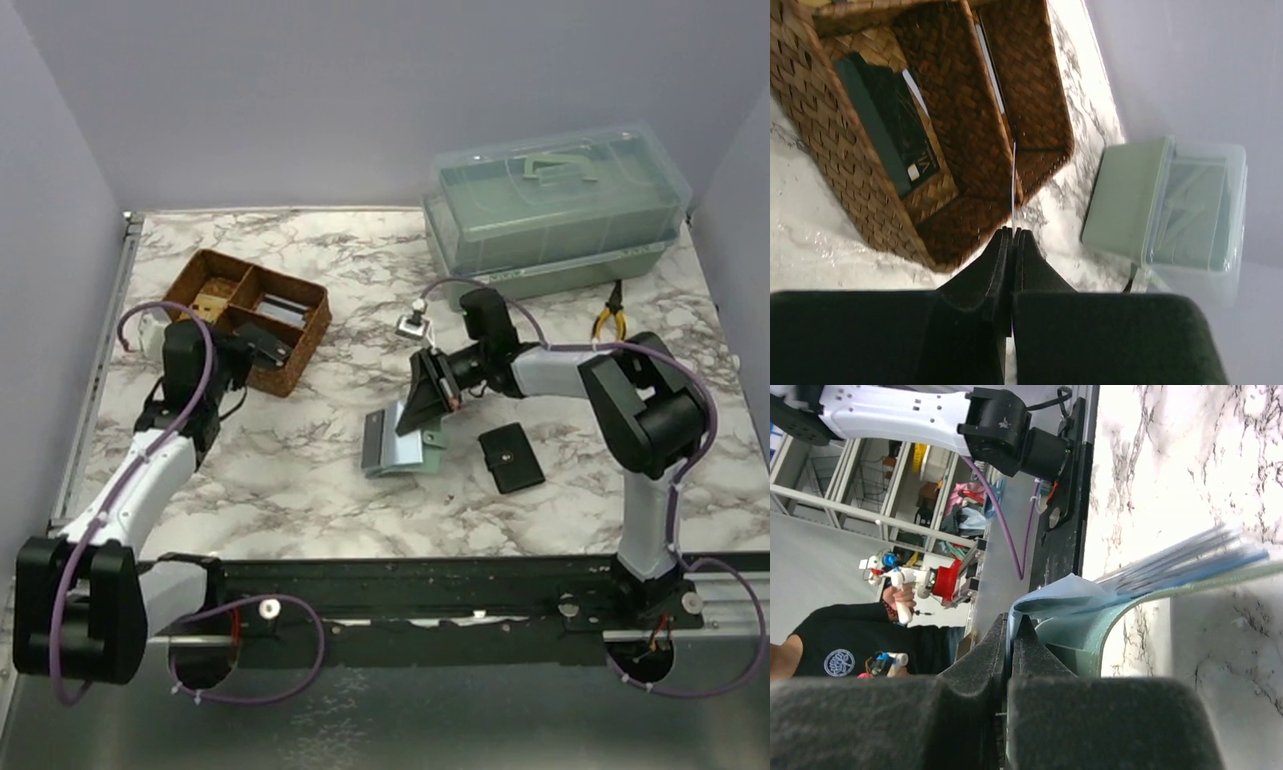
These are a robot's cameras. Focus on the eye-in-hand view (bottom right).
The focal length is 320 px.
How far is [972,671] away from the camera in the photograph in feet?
0.266

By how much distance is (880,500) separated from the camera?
89.13 inches

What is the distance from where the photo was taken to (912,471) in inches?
89.25

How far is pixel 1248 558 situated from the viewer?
6.66 inches

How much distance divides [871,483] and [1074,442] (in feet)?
7.138

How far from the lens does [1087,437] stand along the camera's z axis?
42.2cm

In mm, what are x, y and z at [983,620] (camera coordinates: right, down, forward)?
(-103, 92, 714)

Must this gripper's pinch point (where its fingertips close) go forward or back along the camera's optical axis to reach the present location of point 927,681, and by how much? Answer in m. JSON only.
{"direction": "back", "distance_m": 0.113}

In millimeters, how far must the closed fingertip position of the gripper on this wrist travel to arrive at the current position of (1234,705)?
123

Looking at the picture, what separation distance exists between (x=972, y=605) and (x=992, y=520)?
0.248 metres

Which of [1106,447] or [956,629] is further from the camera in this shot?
[956,629]

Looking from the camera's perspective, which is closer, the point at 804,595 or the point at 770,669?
the point at 770,669

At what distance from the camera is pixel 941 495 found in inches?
85.68

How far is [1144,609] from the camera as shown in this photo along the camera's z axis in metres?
0.242

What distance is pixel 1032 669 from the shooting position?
8.2 centimetres

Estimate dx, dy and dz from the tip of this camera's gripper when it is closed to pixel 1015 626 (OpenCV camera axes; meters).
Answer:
(0.001, -0.001, -0.028)

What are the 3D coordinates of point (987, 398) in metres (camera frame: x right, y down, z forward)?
(-0.052, -0.223, 0.385)

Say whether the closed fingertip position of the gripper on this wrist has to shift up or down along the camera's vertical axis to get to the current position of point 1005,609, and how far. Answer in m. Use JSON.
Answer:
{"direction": "down", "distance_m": 0.036}

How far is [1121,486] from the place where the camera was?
0.314 m

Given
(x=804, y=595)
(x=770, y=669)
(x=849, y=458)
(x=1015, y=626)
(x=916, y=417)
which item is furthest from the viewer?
(x=804, y=595)

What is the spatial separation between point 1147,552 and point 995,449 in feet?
0.795

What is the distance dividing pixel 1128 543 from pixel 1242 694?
153 millimetres

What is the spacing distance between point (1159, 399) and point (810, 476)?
2420 mm

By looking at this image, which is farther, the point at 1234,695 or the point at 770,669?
the point at 770,669

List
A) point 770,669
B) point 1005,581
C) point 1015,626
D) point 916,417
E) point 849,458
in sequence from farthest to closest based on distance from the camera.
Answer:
1. point 849,458
2. point 770,669
3. point 1005,581
4. point 916,417
5. point 1015,626

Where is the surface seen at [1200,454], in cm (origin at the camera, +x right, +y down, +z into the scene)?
(12.4, -9.0, 22.5)

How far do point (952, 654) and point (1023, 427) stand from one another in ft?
3.115
